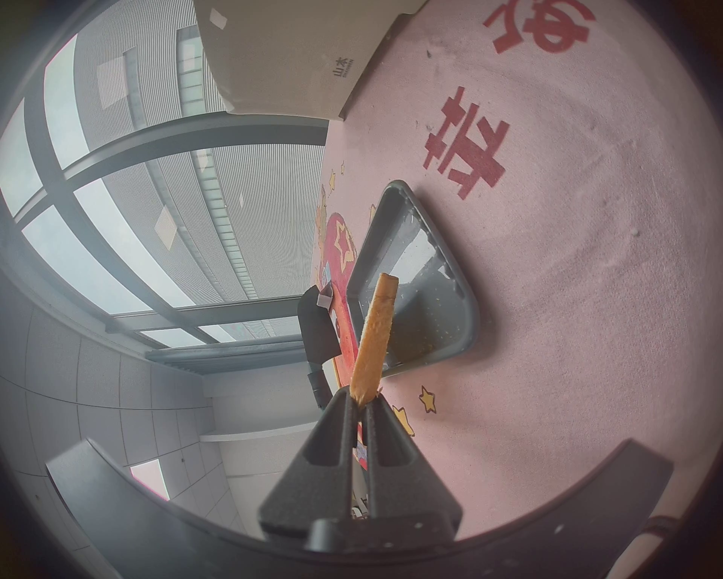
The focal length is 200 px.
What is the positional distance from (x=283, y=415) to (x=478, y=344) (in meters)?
3.885

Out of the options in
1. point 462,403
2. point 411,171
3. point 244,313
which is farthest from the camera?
point 244,313

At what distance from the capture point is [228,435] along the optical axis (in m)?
2.481

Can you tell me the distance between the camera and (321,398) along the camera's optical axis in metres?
0.301

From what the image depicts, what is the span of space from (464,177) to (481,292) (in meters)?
0.054

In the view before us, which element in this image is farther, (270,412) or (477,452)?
(270,412)

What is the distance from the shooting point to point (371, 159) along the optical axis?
0.164 meters

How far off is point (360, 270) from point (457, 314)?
0.112 meters

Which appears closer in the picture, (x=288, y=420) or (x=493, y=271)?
(x=493, y=271)

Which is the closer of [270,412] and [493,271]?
[493,271]

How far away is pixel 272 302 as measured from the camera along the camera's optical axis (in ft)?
5.355

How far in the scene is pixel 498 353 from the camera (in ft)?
0.238

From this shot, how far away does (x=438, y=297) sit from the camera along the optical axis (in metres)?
0.104

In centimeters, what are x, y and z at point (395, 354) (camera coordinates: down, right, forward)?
(5.3, 2.7, 15.4)

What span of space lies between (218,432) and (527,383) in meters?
4.399

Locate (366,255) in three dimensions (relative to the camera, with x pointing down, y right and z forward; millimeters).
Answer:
(-30, 4, 170)

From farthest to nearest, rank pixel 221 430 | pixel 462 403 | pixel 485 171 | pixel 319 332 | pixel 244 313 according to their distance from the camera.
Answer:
pixel 221 430 > pixel 244 313 > pixel 319 332 > pixel 462 403 > pixel 485 171

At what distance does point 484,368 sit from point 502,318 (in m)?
0.027

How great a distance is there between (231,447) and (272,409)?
41.24 inches

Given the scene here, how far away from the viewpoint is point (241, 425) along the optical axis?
2.703 m

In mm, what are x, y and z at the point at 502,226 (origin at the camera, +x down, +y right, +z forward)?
(-25, 56, 66)

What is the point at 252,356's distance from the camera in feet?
6.948

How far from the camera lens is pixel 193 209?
667 mm
